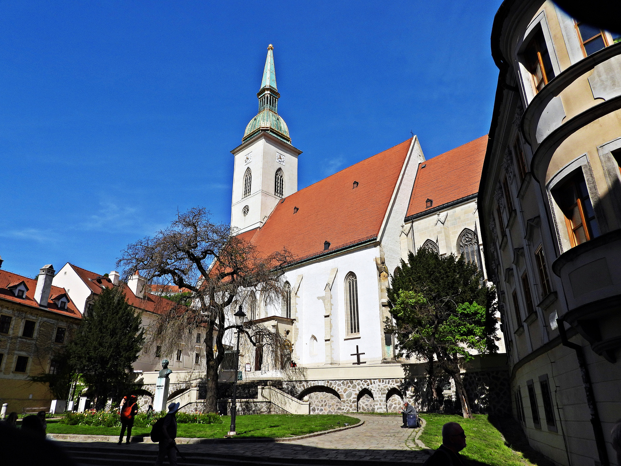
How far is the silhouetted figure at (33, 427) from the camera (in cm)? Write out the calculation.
Opposite edges: (21, 425), (45, 434)
True span ≈ 32.3 cm
Span in pixels = sqrt((45 - 21)^2 + (434 - 425)^2) = 26 px
Focal length ≈ 440 px
Depth = focal length * true span / span in pixels = 440 * 32.3 / 26 = 546.6 cm
